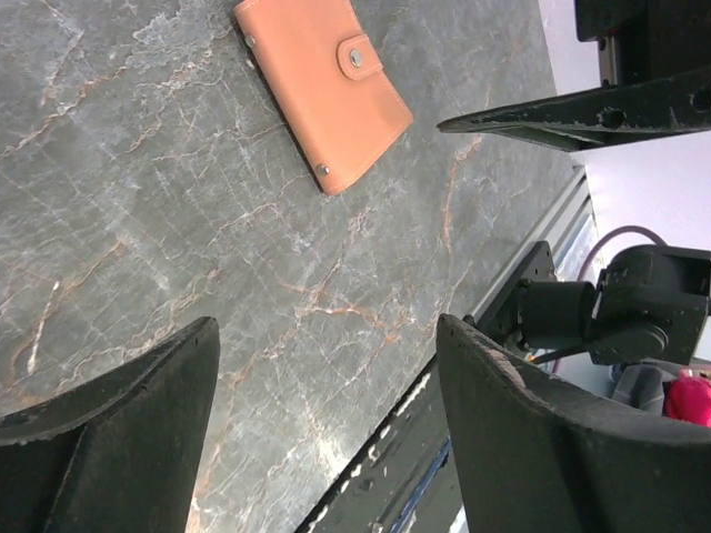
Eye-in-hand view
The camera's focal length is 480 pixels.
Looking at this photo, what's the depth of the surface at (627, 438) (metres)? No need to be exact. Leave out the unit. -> 0.06
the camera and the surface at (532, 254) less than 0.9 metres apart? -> yes
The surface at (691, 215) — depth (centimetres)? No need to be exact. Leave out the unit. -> 63
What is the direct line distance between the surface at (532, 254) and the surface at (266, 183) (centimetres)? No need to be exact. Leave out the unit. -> 34
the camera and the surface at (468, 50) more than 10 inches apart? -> yes
